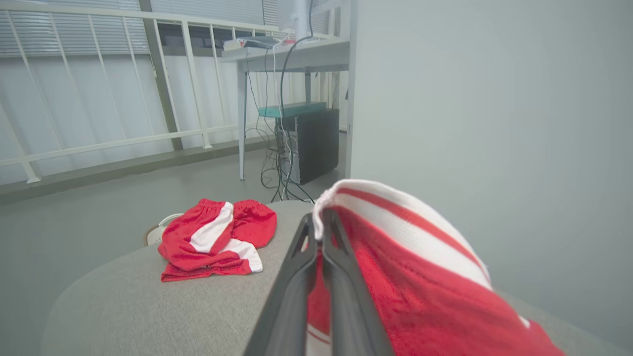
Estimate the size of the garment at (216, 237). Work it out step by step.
Real size: about 17.8 cm
Edges: (162, 242), (274, 232)
Apparent size = sqrt((274 - 162)^2 + (242 - 232)^2) = 112 px
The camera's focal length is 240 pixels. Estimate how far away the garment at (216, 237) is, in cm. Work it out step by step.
Depth = focal length * real size / apparent size = 240 * 17.8 / 112 = 38.1 cm
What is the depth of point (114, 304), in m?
0.317
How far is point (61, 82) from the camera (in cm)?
118.6
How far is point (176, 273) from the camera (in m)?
0.356
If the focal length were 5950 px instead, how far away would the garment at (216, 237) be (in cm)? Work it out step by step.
Depth = focal length * real size / apparent size = 5950 * 17.8 / 112 = 945.6 cm
